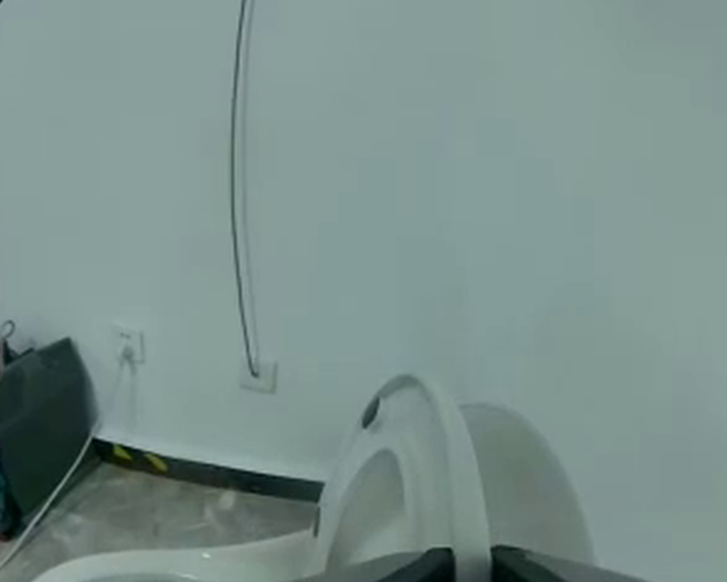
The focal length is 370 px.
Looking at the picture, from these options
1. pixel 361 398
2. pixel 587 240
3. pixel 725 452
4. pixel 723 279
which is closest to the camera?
pixel 725 452

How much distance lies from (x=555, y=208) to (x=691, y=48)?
0.41m

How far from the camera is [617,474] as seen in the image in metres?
0.41

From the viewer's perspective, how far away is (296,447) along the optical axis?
38.17 inches

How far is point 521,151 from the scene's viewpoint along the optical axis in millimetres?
712

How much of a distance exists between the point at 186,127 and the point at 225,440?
74.4cm

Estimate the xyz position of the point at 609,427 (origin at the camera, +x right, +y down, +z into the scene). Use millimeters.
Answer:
(365, 203, 451)

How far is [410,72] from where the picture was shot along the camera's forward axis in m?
0.69

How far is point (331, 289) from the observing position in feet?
2.72

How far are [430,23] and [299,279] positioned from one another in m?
0.57

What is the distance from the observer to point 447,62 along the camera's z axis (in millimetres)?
675

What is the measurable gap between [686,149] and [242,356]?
3.175ft

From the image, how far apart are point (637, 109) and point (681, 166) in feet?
0.85

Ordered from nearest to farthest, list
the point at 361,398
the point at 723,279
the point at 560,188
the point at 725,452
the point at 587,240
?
the point at 725,452
the point at 723,279
the point at 587,240
the point at 560,188
the point at 361,398

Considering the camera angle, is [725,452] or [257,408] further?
[257,408]

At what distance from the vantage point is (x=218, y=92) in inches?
28.45

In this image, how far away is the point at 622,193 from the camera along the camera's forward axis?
1.841 ft

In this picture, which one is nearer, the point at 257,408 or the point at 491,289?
the point at 491,289

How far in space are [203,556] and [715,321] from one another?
2.431 ft

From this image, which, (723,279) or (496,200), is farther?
(496,200)

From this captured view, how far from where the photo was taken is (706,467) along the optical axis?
269 millimetres

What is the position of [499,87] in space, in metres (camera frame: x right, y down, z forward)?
(0.244, -0.414, 0.679)

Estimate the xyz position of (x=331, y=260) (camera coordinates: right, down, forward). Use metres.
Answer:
(-0.067, -0.065, 0.810)
